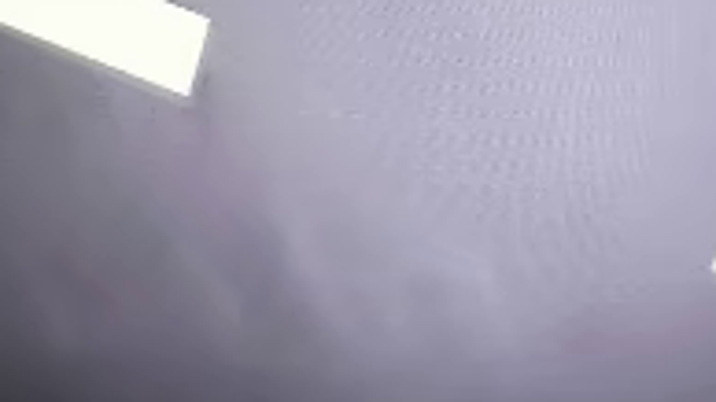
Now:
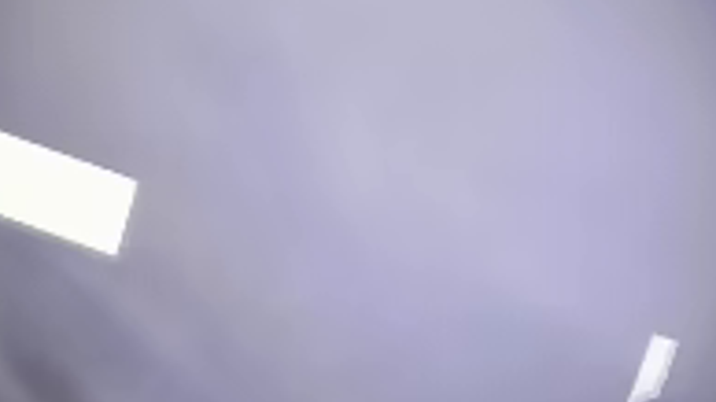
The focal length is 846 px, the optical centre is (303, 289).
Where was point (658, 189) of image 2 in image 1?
out of view
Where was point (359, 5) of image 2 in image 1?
out of view
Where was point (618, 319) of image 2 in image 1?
out of view
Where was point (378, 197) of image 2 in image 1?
[479, 32]
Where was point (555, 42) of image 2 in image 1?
out of view
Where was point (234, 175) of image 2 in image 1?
[320, 3]
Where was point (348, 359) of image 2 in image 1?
[434, 213]
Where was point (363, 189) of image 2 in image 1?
[463, 23]
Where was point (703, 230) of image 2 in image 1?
out of view
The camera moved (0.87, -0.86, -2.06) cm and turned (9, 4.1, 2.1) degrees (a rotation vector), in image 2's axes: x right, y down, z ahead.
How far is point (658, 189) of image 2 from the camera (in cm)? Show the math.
Match in image 1: out of view, so can't triangulate
Depth by eye ≈ 34.2 cm
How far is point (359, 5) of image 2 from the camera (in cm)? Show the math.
Match in image 1: out of view, so can't triangulate
Depth by eye ≈ 32.8 cm
